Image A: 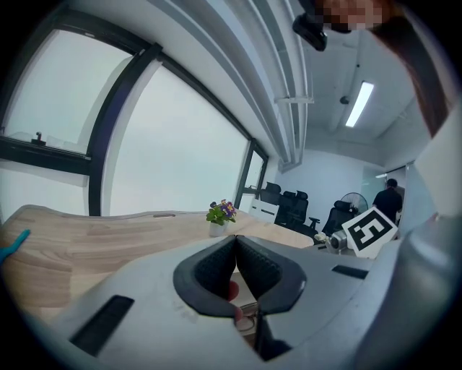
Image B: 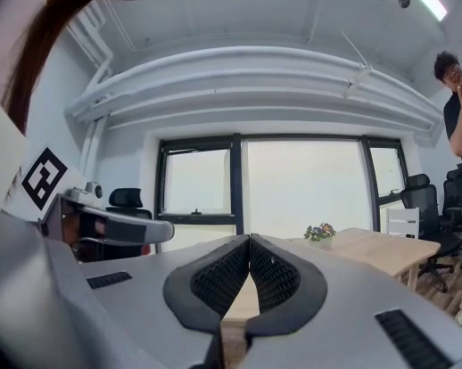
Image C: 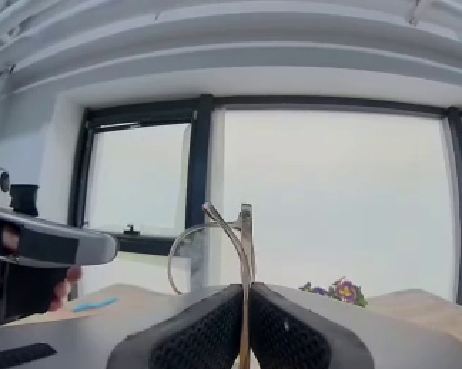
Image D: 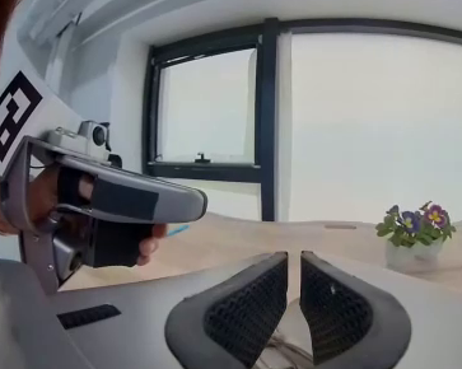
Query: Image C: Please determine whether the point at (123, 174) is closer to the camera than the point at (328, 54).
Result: no
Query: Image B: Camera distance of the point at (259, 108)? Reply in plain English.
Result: Looks like 1.15 m.
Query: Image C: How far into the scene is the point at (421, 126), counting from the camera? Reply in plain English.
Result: Roughly 1.11 m from the viewpoint.
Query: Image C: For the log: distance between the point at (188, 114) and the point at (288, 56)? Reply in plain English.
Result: About 0.66 m apart.
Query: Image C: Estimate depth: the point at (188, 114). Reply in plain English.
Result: 1.27 m.
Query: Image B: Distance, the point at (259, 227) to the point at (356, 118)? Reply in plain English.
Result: 1.65 m
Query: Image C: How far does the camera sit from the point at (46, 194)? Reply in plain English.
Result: It's roughly 1.09 m from the lens.
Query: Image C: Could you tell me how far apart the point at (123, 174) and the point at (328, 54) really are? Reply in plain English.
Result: Around 1.40 m.
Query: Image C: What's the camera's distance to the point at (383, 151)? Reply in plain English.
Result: Roughly 1.13 m from the viewpoint.
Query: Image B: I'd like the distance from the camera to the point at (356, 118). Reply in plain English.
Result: Somewhere near 1.00 m.
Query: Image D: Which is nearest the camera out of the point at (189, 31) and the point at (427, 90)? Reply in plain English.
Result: Pretty sure it's the point at (427, 90).
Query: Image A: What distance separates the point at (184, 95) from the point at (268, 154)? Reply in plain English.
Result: I'd say 2.01 m.
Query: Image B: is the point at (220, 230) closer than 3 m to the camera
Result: yes
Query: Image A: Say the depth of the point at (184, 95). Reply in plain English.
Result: I'd say 0.74 m.
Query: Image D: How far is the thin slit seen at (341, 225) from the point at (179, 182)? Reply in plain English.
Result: Somewhere around 1.05 m.
